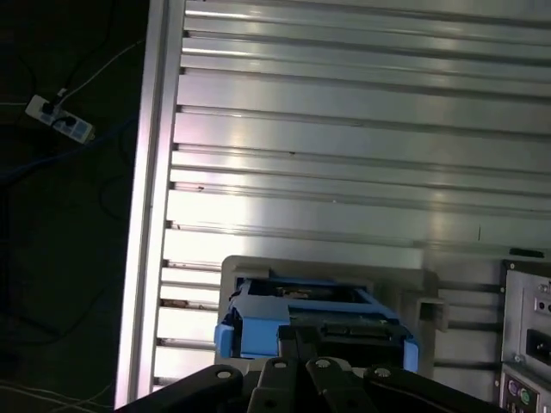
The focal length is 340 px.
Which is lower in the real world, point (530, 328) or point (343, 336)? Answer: point (530, 328)
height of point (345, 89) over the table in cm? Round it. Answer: roughly 0cm
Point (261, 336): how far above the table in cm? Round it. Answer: roughly 16cm
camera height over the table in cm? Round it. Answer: roughly 35cm
